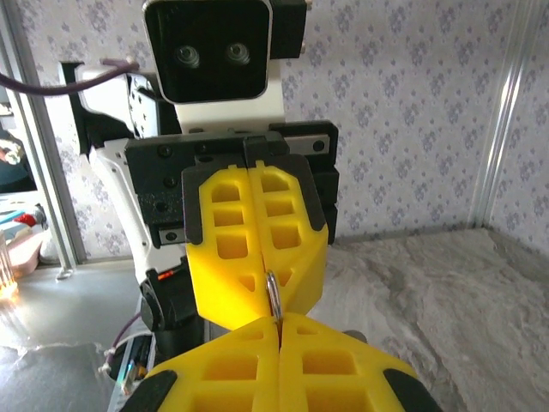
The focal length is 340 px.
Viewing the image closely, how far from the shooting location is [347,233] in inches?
33.94

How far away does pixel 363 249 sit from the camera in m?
0.776

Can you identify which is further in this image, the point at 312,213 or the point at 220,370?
the point at 312,213

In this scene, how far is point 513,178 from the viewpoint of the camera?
2.667ft

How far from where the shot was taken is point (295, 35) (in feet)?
0.416

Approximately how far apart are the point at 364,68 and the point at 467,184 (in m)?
0.429

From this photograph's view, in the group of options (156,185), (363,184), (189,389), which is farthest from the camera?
(363,184)

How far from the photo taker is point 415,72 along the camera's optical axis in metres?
0.737

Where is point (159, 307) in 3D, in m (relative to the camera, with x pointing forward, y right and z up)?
(0.419, -0.146, -0.127)

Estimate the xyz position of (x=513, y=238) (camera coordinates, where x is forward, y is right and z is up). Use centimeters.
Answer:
(82.4, 59.1, -7.9)

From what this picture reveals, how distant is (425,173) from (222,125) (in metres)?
0.789

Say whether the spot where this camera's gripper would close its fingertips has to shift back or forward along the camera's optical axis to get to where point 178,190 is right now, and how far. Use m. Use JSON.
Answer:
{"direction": "forward", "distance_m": 0.063}

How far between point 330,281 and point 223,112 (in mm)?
556

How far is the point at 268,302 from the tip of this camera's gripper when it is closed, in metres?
0.012

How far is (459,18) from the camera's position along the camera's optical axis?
710mm

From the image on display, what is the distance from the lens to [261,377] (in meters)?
0.062

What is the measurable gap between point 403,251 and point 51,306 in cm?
72.3

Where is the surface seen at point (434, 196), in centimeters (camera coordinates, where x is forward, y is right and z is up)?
(87.2, 41.5, 2.5)

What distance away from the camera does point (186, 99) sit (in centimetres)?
13.7

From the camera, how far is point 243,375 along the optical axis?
73 millimetres

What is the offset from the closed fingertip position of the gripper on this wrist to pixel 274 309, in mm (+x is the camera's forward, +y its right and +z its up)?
(6, -2, 5)

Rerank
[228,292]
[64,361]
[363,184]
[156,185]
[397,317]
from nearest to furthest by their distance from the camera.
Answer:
[228,292] → [156,185] → [64,361] → [397,317] → [363,184]

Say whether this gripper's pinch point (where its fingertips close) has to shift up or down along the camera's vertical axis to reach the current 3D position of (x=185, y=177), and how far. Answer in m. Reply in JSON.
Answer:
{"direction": "up", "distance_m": 0.047}

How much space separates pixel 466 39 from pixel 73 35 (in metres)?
0.798

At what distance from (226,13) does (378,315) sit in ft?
1.823

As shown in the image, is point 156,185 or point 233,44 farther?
point 156,185

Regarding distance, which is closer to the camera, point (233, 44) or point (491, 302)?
point (233, 44)
